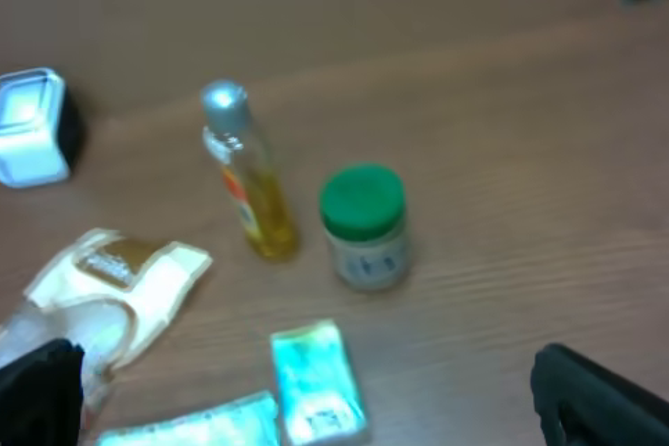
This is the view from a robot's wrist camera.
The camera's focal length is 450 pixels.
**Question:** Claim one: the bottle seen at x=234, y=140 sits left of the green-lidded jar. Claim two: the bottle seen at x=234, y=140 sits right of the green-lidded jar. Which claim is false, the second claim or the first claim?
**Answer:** The second claim.

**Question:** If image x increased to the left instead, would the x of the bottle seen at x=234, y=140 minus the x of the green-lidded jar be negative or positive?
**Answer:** Positive.

